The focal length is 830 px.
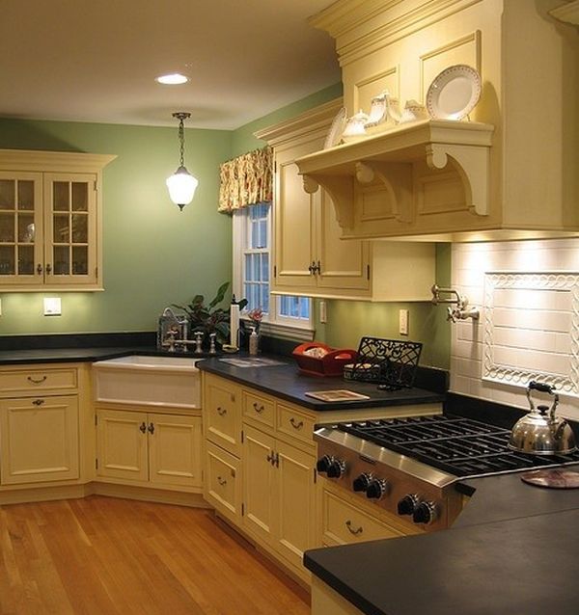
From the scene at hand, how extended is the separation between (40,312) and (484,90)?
12.9 feet

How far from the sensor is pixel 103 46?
3861 millimetres

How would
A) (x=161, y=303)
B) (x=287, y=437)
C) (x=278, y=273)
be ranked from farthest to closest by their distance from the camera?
(x=161, y=303)
(x=278, y=273)
(x=287, y=437)

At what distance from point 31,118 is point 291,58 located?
91.6 inches

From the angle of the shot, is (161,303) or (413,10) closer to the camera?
(413,10)

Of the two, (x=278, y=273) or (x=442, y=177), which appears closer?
(x=442, y=177)

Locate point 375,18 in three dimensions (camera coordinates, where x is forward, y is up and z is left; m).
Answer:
(3.14, 1.09, -0.33)

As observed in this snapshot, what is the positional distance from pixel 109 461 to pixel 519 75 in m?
3.65

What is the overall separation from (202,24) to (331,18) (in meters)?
0.56

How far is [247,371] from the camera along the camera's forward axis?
4.41m

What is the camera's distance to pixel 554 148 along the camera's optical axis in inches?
101

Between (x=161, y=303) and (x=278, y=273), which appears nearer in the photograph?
(x=278, y=273)

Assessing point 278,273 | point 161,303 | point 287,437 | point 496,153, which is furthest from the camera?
point 161,303

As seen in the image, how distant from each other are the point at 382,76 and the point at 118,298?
3231 millimetres

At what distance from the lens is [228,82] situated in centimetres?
455

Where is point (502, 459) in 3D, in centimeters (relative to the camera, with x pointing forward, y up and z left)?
(259, -47, -66)

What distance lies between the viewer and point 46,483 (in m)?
5.19

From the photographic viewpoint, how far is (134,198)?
231 inches

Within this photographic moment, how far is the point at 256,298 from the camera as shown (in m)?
5.87

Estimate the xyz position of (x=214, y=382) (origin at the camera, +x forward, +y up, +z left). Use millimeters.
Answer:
(4656, -418, 418)

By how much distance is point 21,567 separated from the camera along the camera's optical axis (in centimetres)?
405

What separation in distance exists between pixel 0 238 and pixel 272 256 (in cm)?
189

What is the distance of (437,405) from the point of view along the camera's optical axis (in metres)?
3.50
